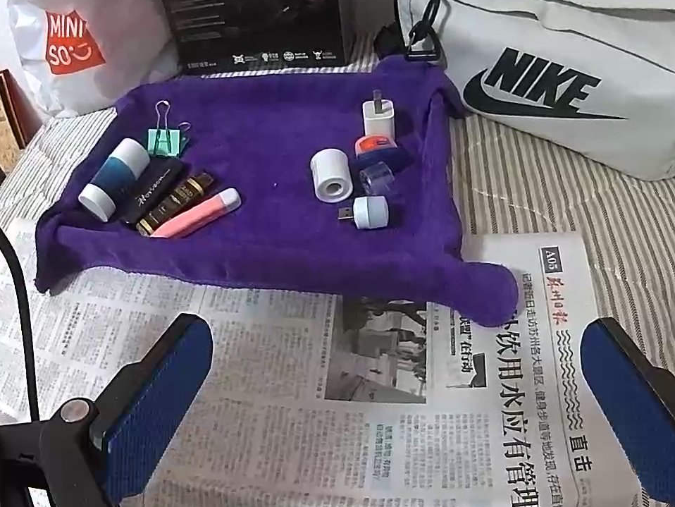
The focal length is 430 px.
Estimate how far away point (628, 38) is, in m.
0.288
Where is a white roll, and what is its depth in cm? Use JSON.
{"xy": [330, 175], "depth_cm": 31.8}
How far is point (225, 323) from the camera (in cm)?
27.0
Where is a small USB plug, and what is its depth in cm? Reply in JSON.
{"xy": [366, 210], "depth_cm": 30.2}
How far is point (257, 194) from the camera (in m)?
0.342
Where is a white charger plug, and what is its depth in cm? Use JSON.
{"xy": [378, 117], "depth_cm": 36.2}
